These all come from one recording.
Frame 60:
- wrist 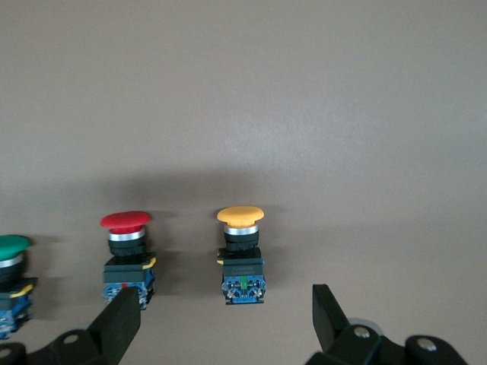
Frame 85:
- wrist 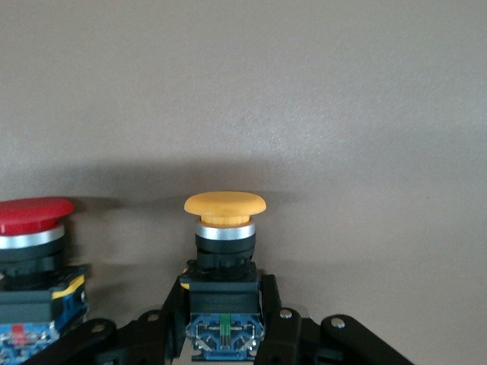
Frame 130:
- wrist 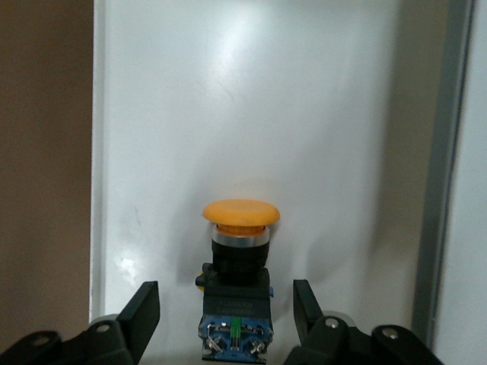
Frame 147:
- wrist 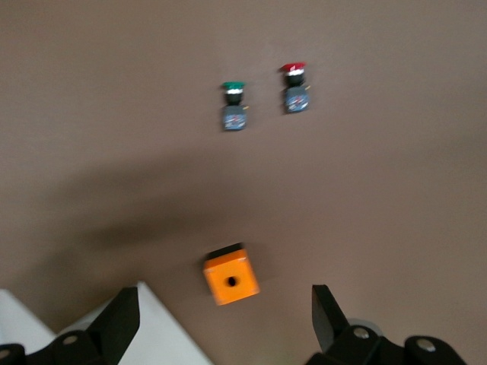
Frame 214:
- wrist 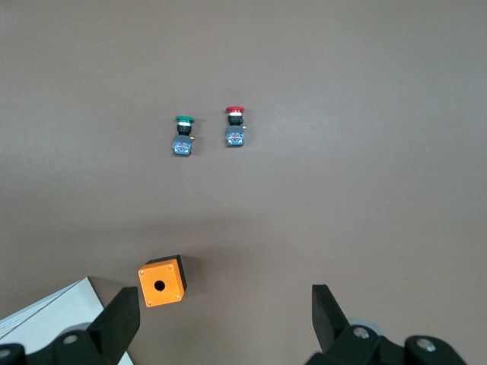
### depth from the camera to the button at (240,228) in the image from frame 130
0.174 metres

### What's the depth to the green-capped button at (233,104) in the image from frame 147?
0.499 metres

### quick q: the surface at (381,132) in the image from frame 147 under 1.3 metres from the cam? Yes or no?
Yes

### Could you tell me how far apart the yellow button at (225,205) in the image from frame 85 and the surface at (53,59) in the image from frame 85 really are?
0.119 metres

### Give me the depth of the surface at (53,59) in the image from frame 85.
0.153 metres

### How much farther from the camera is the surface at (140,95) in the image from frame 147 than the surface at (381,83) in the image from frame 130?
0.306 metres

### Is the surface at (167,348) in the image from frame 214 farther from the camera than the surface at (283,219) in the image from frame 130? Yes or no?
Yes

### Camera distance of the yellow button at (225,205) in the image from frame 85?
0.141 metres

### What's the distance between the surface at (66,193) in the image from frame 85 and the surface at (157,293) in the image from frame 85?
0.075 metres

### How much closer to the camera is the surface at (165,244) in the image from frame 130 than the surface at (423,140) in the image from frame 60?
0.062 metres

